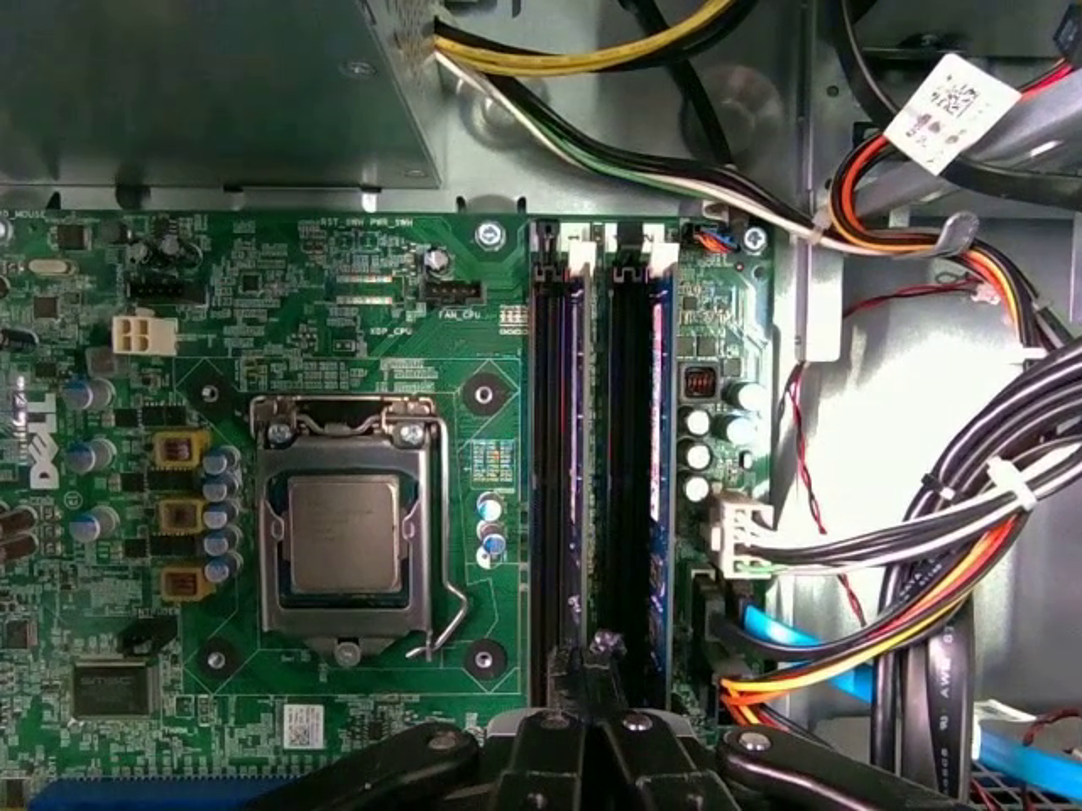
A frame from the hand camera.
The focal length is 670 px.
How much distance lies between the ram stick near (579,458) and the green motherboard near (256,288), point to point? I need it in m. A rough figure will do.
0.10 m

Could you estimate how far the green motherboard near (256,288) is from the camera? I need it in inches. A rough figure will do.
7 in

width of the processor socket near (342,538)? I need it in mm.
29 mm

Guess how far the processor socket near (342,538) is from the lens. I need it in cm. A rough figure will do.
18 cm

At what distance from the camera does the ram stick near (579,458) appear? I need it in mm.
179 mm

